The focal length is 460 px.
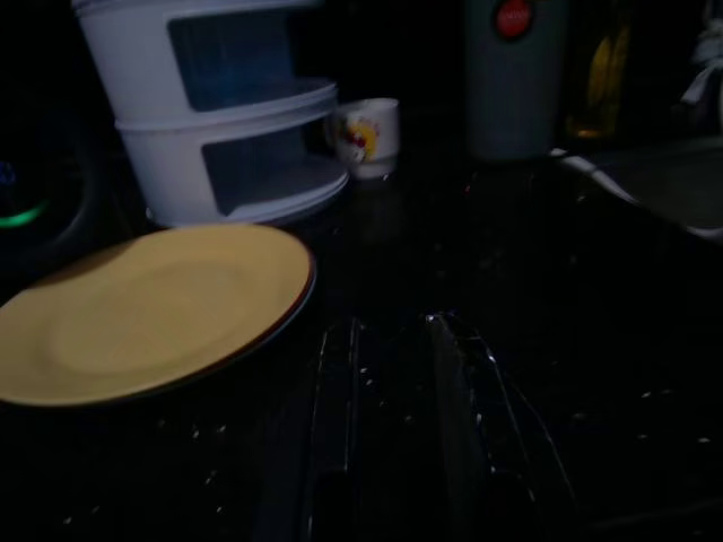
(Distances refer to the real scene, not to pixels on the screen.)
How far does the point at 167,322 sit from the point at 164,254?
4.14 inches

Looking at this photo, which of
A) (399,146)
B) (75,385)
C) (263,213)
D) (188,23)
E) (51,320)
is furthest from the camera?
(399,146)

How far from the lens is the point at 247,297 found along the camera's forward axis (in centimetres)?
31.9

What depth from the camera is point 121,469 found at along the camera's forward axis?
0.217 metres

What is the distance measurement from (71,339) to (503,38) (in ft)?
1.622

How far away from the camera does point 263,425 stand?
0.758ft

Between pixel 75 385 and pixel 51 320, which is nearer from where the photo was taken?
pixel 75 385

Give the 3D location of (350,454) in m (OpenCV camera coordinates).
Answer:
(-0.002, 0.027, 0.066)

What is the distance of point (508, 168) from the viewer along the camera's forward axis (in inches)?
21.45

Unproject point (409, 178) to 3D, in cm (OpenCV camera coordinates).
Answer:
(5.0, -10.7, 54.9)

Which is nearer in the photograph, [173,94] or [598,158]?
[173,94]

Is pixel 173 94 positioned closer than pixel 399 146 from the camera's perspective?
Yes

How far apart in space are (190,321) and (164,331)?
1.7cm

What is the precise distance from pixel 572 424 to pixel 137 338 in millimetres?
259

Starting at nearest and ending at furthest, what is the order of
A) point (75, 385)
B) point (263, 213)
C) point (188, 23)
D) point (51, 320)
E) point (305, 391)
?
point (305, 391), point (75, 385), point (51, 320), point (188, 23), point (263, 213)

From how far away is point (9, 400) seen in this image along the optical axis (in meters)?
0.239

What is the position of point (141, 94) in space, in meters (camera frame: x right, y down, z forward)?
(-0.197, -0.153, 0.399)

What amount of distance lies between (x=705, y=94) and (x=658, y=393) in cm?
58.9

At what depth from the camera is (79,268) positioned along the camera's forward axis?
1.216ft

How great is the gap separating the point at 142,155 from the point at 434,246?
11.40 inches

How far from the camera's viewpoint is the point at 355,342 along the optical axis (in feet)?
0.305

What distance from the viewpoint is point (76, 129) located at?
1.148ft

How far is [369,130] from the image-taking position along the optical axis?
53.5 centimetres
